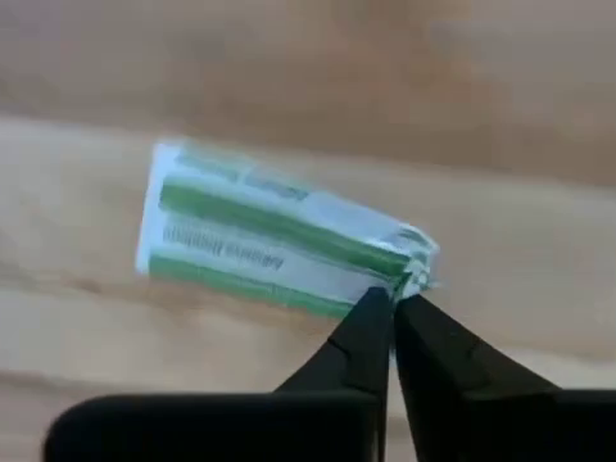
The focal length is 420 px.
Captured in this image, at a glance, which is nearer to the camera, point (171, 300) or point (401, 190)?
point (401, 190)

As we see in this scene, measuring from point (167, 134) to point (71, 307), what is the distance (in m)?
0.065

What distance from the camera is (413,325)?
0.259 ft

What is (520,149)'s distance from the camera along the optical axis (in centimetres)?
8.2

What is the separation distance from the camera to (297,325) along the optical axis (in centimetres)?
11.7

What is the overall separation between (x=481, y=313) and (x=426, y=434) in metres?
0.043

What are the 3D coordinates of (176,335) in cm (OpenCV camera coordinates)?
(-3.8, 3.1, 12.6)

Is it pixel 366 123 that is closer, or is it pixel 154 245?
pixel 366 123

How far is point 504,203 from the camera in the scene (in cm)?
8.8

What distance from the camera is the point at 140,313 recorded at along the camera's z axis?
12.3cm

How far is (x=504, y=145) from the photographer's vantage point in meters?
0.082

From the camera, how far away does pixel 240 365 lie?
0.128 meters

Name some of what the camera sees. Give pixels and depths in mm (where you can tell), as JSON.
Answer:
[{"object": "green-and-white strip packet", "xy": [268, 247]}, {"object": "tabletop", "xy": [579, 154], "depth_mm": 80}]

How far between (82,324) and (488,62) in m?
0.128

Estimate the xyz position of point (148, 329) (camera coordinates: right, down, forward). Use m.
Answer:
(-0.046, 0.029, 0.126)

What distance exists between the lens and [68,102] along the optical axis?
0.094 m

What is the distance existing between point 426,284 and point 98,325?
9.5cm

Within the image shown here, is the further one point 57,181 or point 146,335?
point 146,335
